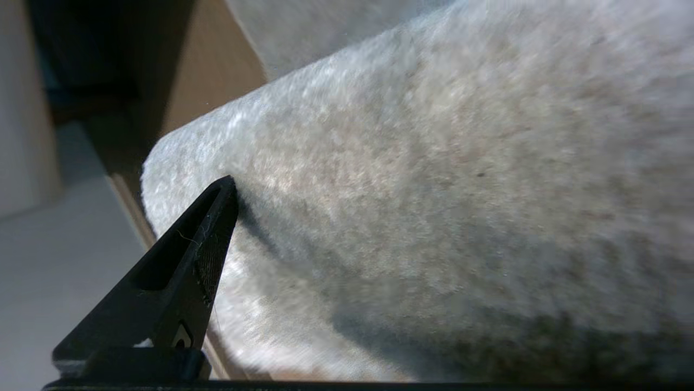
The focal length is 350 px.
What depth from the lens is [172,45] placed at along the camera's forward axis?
0.376m

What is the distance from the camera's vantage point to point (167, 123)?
459 mm

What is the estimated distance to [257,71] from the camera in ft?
0.947

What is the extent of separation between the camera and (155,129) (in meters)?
0.495

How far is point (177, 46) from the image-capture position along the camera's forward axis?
0.370 m

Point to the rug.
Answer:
(434,190)

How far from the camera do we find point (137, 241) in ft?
2.011
